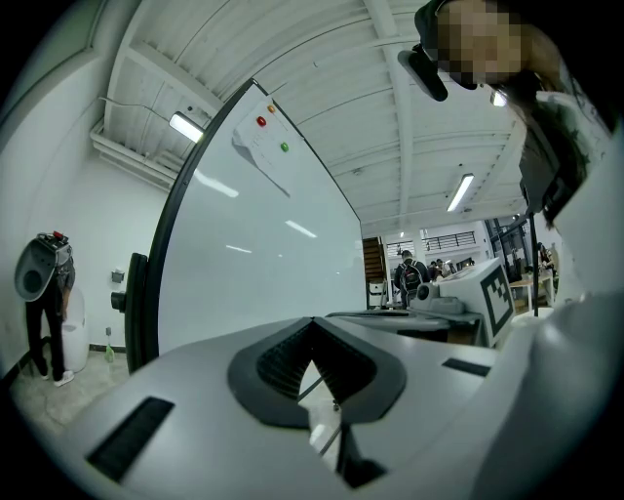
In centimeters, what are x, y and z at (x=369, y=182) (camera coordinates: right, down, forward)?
(96.5, -111.9, 228.2)

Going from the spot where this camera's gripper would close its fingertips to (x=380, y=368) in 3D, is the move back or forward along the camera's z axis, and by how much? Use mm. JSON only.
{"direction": "back", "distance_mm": 65}

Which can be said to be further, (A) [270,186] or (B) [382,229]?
(B) [382,229]

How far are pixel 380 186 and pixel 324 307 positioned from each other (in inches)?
100.87

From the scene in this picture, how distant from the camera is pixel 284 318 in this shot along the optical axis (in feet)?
0.98

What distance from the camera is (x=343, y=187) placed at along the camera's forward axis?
245.8 centimetres

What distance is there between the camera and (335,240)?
63.0 centimetres

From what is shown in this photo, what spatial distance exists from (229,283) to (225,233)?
7.9 centimetres

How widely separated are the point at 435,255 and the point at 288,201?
5025 millimetres

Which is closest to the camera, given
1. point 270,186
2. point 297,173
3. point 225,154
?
point 225,154

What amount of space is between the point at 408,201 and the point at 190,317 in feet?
11.42

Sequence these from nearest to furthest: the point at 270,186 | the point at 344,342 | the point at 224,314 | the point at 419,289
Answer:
the point at 344,342 → the point at 419,289 → the point at 224,314 → the point at 270,186

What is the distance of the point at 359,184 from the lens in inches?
92.57

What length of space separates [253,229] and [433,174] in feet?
9.59

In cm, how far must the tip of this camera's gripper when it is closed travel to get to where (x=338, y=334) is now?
3.3

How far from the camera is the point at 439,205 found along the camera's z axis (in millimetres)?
2672

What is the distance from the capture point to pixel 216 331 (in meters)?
0.18

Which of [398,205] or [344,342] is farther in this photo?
[398,205]

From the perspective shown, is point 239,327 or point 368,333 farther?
point 239,327

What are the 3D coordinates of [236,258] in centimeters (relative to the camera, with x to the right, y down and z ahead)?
(-12.5, 1.7, 22.8)

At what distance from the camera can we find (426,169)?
1826mm

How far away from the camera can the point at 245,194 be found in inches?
10.08

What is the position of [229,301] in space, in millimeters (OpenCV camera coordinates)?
(-128, 83, 205)

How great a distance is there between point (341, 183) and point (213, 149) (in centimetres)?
246.0

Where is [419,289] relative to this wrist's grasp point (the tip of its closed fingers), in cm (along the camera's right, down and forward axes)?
(12.2, -0.3, 4.1)

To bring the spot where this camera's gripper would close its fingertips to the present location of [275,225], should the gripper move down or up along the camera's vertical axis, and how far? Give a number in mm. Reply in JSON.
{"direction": "up", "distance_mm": 105}

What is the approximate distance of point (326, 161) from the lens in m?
1.95
